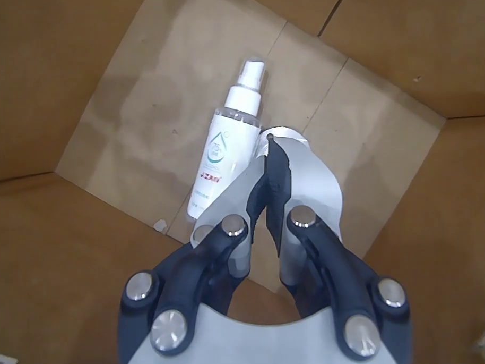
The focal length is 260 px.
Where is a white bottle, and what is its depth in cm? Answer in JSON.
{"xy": [234, 127], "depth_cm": 19.1}
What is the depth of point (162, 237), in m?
0.23
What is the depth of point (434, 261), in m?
0.17
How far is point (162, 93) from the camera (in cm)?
22.1
